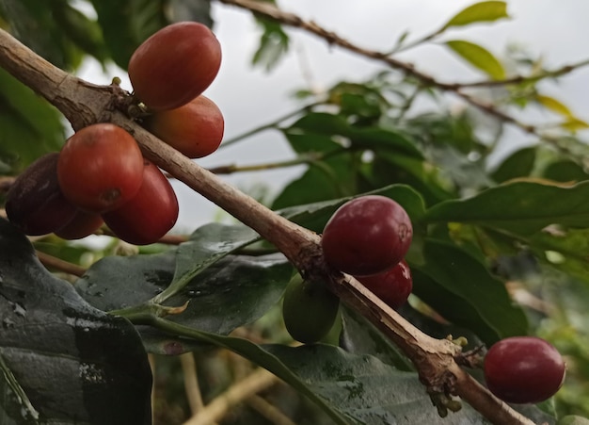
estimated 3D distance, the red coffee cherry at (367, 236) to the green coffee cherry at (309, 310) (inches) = 1
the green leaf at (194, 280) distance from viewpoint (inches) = 8
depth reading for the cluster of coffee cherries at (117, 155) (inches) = 6
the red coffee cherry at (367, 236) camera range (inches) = 6
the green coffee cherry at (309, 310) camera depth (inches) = 7
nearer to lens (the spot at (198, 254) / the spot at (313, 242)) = spot at (313, 242)
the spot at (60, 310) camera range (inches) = 7
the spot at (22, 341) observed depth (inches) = 7
